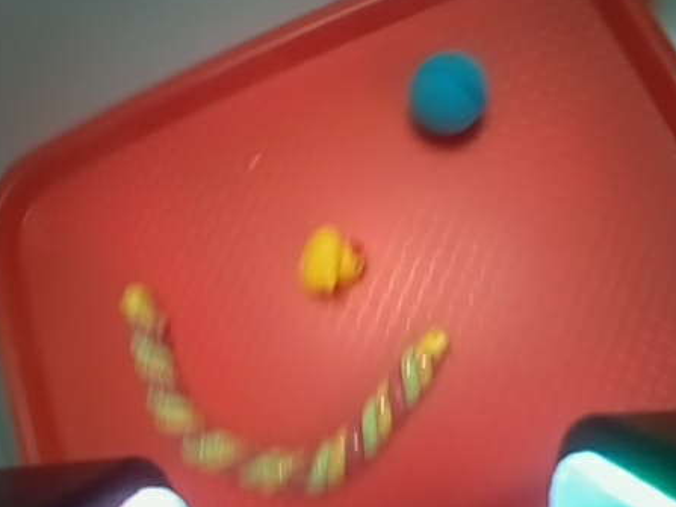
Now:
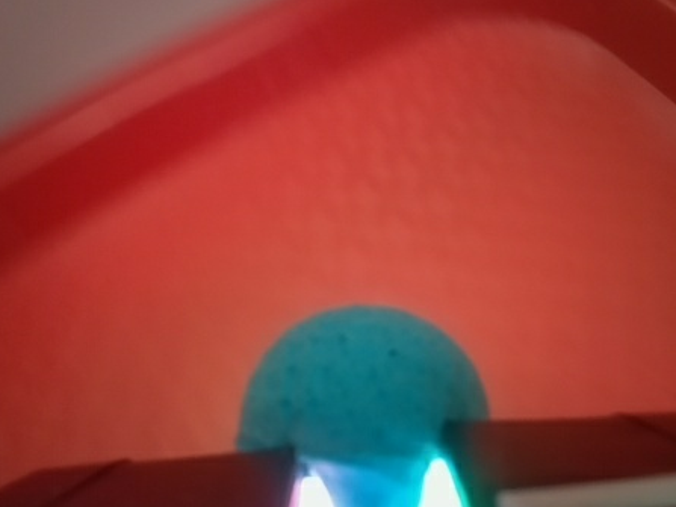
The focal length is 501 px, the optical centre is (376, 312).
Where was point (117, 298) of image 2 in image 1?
[380, 61]
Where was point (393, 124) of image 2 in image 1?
[490, 17]
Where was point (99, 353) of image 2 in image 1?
[372, 76]
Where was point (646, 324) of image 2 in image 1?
[559, 107]
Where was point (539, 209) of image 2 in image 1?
[535, 59]
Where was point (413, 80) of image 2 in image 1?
[504, 0]
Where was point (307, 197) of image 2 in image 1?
[450, 38]
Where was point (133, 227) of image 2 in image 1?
[389, 38]
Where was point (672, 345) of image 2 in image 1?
[565, 116]
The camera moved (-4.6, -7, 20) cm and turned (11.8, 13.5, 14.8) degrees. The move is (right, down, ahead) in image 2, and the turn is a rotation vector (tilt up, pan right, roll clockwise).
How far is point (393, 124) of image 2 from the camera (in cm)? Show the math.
Same point in image 1: (490, 17)
Lens distortion: too large to triangulate
Estimated depth ≈ 11.0 cm
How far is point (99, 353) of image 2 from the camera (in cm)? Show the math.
Same point in image 1: (372, 76)
Lens distortion: too large to triangulate
Estimated depth ≈ 9.0 cm
